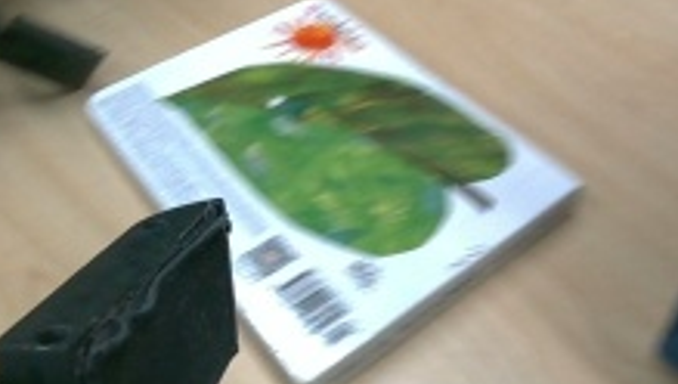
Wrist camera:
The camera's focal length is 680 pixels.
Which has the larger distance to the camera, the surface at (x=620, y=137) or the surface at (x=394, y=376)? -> The surface at (x=620, y=137) is further.
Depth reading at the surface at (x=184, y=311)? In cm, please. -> It's 8.0 cm away.
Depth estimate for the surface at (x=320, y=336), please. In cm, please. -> Approximately 22.1 cm.
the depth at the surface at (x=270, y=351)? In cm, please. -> Somewhere near 22.5 cm.
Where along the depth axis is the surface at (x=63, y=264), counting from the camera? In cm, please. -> It's roughly 27.0 cm from the lens.
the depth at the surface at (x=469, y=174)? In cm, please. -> Estimated at 25.9 cm.
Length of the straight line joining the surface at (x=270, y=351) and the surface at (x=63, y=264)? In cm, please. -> They're about 9.5 cm apart.
